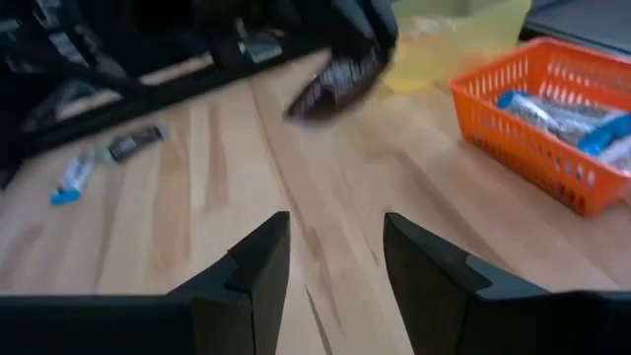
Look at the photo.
Input: Find the depth of the spot at pixel (76,186). Tell me briefly.
Output: Somewhere near 402 millimetres.
Input: Calculate the distance from the spot at pixel (339,151) to the dark brown mini bar at (334,79). Tell me briefly.
Output: Roughly 209 millimetres in a straight line.
Input: what depth is the spot at pixel (583,233) at
Tell me briefly.
Output: Estimated at 214 millimetres.
Input: Tell me how far into the scene the dark brown mini bar at (334,79) sits, measured from the camera. Tell me briefly.
Output: 131 millimetres or so.
Input: Estimate depth: the spot at pixel (457,67). Answer in a sentence.
Output: It's 382 millimetres away.
Input: Based on this photo, what's the distance between the spot at pixel (583,233) and the spot at pixel (76,172)? Tell me briefly.
Output: About 544 millimetres, straight-line.
Input: How much deeper does the spot at pixel (339,151) sit in the image than the spot at pixel (426,213)? Tell me briefly.
Output: Estimated 82 millimetres.
